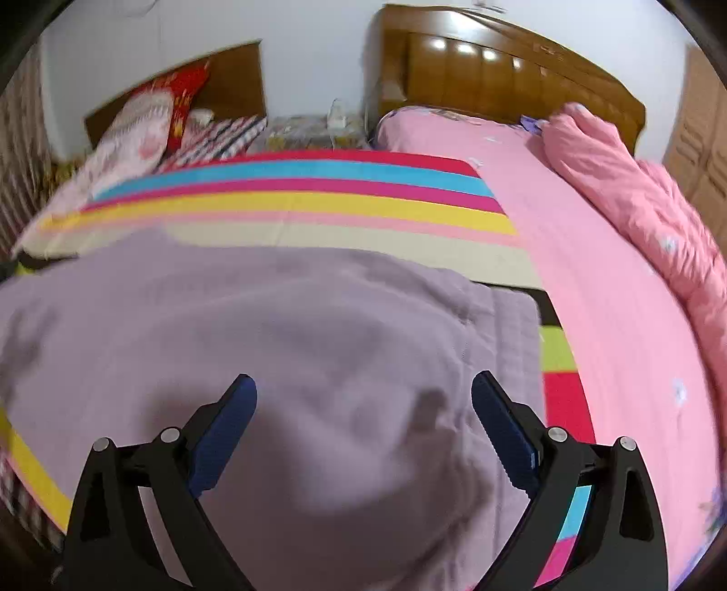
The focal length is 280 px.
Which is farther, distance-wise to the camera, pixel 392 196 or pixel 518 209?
pixel 518 209

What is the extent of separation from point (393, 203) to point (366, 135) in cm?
103.7

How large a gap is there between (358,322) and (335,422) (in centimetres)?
6.4

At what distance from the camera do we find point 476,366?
0.494ft

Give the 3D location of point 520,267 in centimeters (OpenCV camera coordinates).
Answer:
(15.4, -3.3, 24.8)

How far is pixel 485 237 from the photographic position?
0.275m

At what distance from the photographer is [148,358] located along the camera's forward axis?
0.156 m

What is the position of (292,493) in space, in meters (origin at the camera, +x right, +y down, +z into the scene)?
(-0.036, 0.093, 0.109)

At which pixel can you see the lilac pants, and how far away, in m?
(318, 341), 0.168 m

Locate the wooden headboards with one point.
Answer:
(500, 59)

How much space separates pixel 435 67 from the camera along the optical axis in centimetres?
90.8

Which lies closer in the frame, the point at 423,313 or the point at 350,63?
the point at 423,313

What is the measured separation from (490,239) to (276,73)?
1.479 metres

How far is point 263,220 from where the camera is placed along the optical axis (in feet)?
0.915

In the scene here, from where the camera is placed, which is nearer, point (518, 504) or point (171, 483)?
point (171, 483)

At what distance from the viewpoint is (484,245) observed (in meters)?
0.266

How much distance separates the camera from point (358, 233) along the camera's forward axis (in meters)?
0.266

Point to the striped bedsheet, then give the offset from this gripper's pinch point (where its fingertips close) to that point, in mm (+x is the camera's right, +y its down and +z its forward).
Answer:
(296, 200), offset (-82, -153, 175)

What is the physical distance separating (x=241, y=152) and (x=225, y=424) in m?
1.235

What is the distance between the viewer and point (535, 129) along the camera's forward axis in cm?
98.1
